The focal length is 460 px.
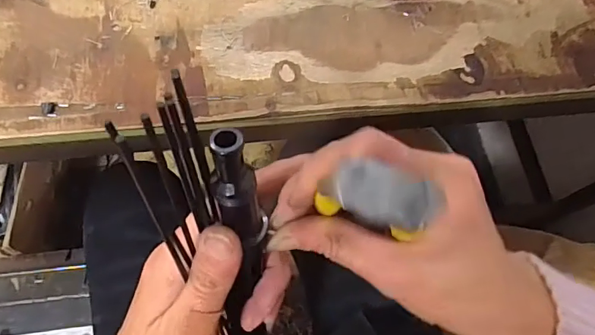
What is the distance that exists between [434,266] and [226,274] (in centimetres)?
9.1

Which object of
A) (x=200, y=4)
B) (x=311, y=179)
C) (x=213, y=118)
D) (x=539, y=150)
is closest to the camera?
(x=311, y=179)

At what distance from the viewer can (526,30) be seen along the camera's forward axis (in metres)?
0.447

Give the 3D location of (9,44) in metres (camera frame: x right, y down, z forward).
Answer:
(-0.253, -0.108, 0.392)

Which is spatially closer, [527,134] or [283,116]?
[283,116]

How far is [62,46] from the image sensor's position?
0.396 metres

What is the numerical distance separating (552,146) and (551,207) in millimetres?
122

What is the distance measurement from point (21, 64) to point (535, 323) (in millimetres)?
420

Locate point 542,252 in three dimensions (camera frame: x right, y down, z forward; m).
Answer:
(0.299, 0.103, 0.582)

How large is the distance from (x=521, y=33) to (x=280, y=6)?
0.230 meters

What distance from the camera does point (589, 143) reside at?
0.847 m

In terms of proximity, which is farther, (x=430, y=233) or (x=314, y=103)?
(x=314, y=103)

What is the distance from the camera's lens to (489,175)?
44.67 inches

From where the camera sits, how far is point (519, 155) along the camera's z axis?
1002mm

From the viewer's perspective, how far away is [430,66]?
1.389 feet

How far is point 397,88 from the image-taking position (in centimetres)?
41.4

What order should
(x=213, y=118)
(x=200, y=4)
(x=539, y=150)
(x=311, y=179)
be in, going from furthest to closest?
(x=539, y=150) > (x=200, y=4) > (x=213, y=118) > (x=311, y=179)

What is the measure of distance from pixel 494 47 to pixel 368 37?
11.9 centimetres

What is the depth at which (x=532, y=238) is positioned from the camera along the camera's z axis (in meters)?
0.597

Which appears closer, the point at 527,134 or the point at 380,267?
the point at 380,267

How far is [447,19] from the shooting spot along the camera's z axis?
0.447m

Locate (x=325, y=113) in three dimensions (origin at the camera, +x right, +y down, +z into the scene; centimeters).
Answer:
(2.4, -4.7, 40.2)

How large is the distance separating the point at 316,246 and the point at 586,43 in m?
0.378
